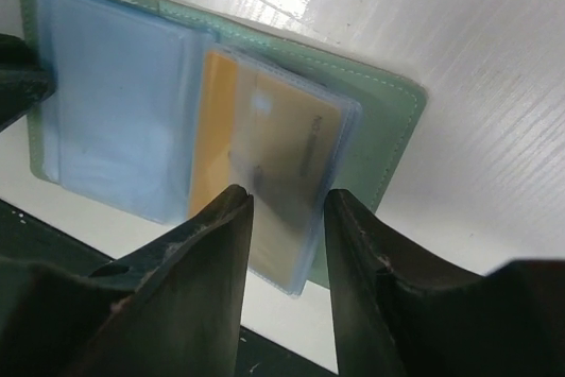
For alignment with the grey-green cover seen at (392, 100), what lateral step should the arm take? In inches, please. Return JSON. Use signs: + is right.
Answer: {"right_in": 1.5}
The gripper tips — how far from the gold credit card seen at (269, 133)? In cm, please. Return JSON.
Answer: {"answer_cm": 2.3}
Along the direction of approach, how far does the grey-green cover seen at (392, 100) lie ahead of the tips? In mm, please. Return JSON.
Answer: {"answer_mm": 25}
